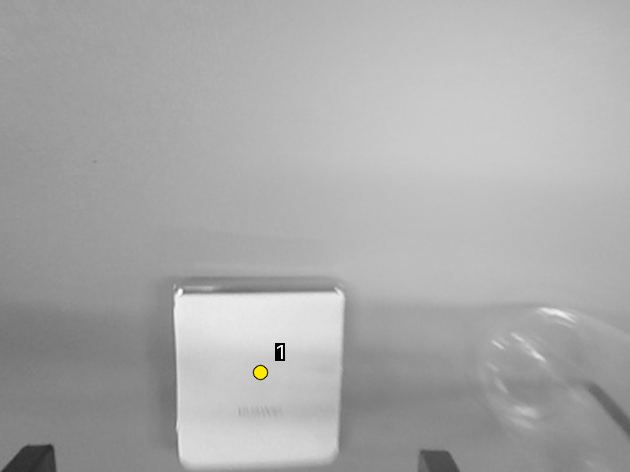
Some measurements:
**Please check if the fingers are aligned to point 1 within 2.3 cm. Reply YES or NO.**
YES

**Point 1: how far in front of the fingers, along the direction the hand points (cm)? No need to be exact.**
approx. 11 cm

